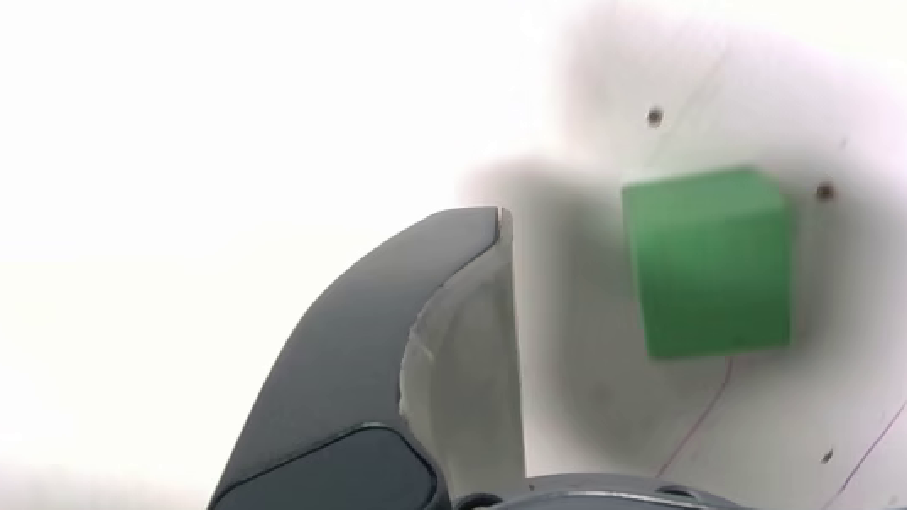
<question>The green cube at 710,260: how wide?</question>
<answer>Approx. 42 mm</answer>
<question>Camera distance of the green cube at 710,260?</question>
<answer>Approx. 177 mm</answer>
